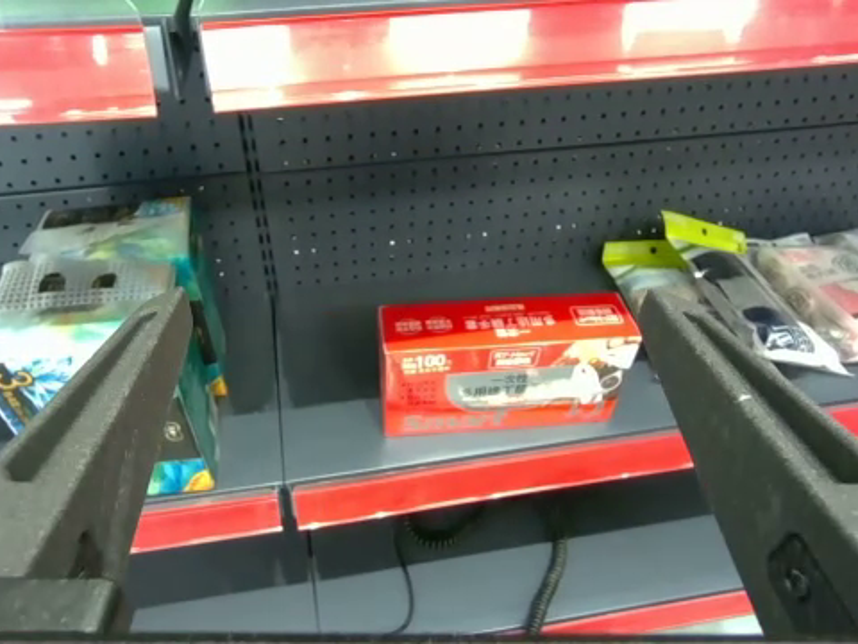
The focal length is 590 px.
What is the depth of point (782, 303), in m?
0.661
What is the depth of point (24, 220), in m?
0.653
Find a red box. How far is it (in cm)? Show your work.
Position in the image: (512, 364)
Edges: (382, 371), (635, 355)
Size in pixels = √((635 - 382)² + (371 - 355)²) = 254 px
Real size ≈ 23.7 cm
Depth = focal length · real size / size in pixels = 590 · 23.7 / 254 = 55.1 cm
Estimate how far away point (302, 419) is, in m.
0.621
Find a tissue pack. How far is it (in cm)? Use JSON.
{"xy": [63, 301], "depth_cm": 44.7}
